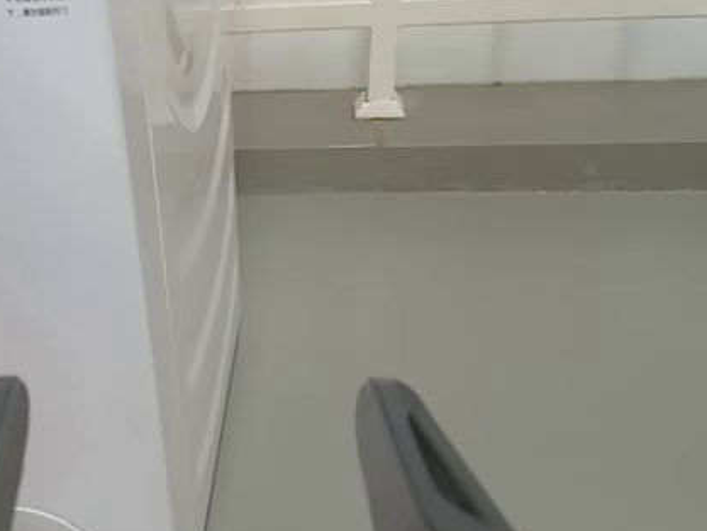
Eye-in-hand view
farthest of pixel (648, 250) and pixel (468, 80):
pixel (468, 80)
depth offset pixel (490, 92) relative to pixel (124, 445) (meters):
0.97
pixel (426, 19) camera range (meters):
1.34
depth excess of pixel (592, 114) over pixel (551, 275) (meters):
0.27
